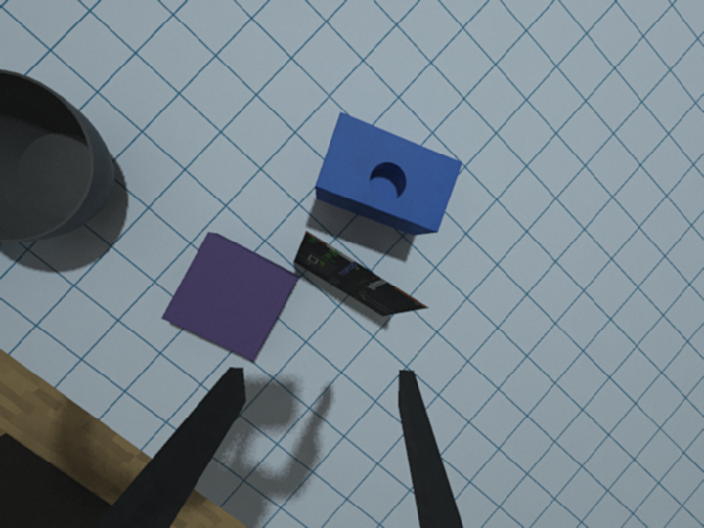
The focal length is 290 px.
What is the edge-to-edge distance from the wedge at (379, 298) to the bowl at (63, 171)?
Roughly 15 centimetres
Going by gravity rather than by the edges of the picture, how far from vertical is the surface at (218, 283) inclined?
Roughly 90 deg
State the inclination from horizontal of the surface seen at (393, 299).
Roughly 70 deg
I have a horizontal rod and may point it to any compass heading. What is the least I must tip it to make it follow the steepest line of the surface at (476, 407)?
Roughly 0 deg
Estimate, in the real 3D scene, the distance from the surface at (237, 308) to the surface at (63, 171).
Roughly 19 centimetres
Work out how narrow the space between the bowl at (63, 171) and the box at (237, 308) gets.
Roughly 7 centimetres
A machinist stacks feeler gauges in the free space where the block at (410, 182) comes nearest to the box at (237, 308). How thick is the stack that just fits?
Roughly 7 centimetres
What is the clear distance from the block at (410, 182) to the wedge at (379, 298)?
Roughly 3 centimetres
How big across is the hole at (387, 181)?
Roughly 3 centimetres
